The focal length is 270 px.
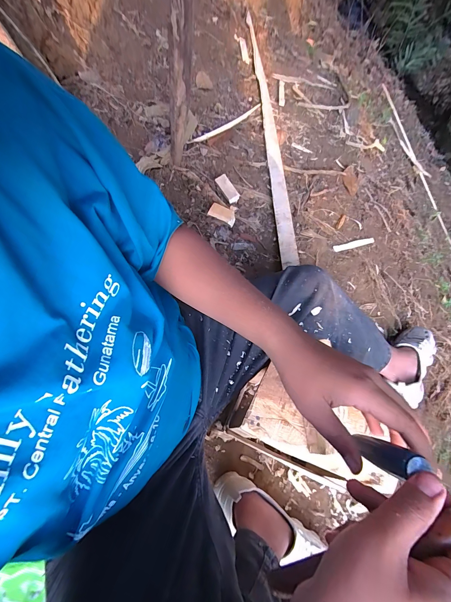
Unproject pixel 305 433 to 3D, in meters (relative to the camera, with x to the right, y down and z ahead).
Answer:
(0.131, 0.216, 0.447)

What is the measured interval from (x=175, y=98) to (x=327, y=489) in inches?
41.00

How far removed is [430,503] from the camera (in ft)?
0.590

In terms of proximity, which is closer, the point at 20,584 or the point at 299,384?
the point at 299,384

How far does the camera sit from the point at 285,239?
0.825m

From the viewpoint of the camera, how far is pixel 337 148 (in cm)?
114.3

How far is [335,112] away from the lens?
4.296ft

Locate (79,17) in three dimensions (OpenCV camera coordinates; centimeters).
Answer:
(-53.3, -103.2, 99.6)

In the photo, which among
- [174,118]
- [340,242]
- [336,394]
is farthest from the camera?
[340,242]

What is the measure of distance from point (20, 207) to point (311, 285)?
0.488m

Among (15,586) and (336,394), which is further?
(15,586)

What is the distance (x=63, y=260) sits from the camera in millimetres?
205

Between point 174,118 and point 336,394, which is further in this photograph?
point 174,118

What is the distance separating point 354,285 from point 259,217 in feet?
1.223

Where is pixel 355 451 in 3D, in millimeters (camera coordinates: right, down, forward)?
(114, 132, 239)

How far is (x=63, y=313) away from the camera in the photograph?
207mm

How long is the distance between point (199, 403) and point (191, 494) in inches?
4.44

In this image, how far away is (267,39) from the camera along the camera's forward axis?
1.625 m

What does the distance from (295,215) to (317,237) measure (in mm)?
107

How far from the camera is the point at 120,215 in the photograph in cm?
25.8

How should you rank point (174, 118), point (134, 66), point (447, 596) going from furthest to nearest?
1. point (134, 66)
2. point (174, 118)
3. point (447, 596)

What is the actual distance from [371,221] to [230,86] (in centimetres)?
87.1

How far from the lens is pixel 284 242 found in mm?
821
